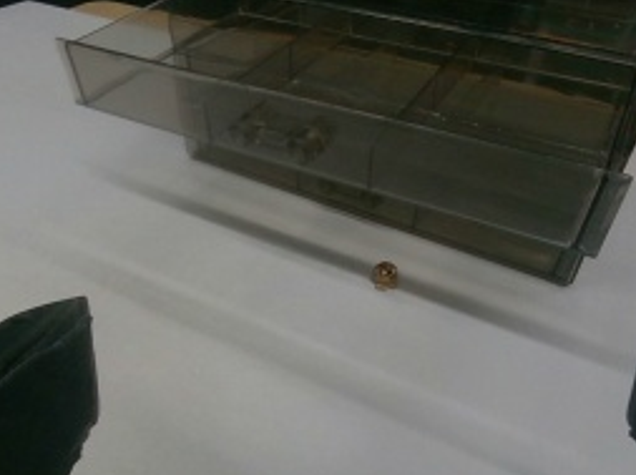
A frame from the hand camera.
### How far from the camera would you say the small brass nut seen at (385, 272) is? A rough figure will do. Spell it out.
Twenty-six centimetres.

